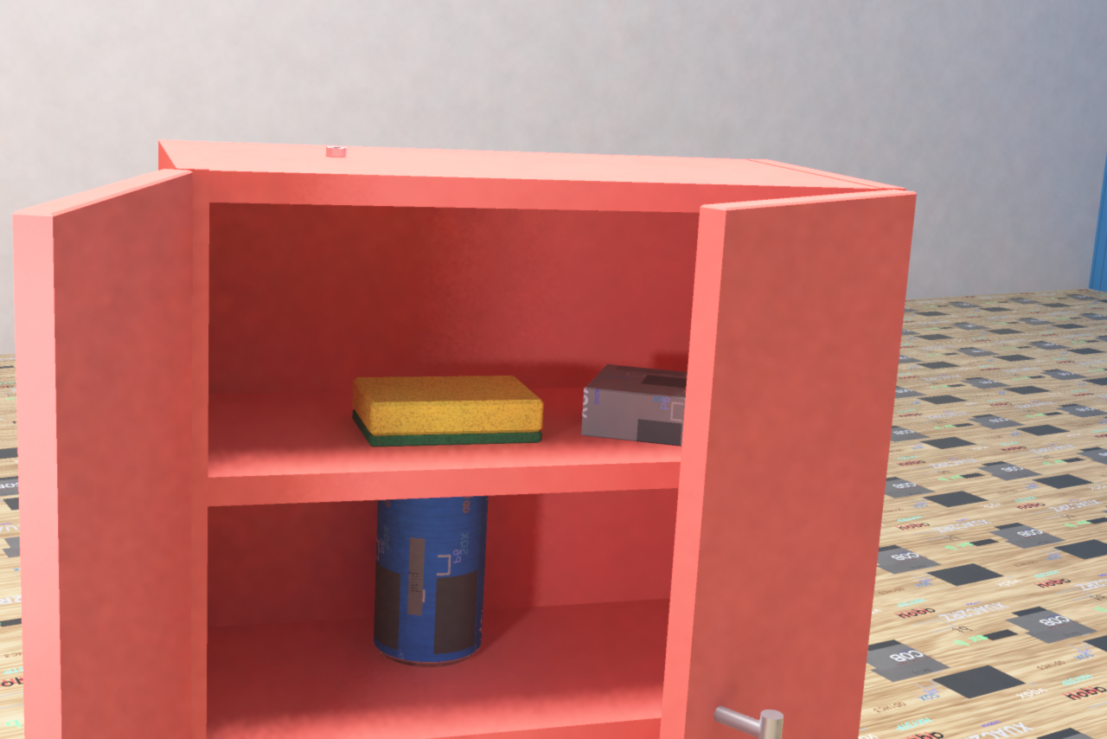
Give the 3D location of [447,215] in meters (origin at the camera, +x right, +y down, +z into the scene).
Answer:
(-0.065, -0.094, 0.913)

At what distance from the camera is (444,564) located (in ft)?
2.852

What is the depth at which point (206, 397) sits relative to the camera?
2.360ft

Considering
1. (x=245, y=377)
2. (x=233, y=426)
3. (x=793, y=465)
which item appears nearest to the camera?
(x=793, y=465)

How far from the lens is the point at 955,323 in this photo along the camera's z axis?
4.035 metres

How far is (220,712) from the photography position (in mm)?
812

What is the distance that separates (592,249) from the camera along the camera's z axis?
37.25 inches

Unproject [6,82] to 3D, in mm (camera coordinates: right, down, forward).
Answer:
(-1078, -565, 2927)

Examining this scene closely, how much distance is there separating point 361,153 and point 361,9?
255.8cm

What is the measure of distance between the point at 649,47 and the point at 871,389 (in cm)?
303.4

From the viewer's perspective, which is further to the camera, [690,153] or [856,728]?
[690,153]

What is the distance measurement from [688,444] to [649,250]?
292 millimetres

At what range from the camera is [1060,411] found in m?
3.057

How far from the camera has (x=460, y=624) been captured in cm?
88.3

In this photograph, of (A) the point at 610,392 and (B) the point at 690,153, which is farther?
(B) the point at 690,153

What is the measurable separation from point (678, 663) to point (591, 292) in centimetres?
31.1

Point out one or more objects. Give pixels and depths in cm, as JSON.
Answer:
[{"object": "can", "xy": [430, 579], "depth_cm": 86.9}, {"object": "nut", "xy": [335, 151], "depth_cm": 80.5}]

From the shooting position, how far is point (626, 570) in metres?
1.004
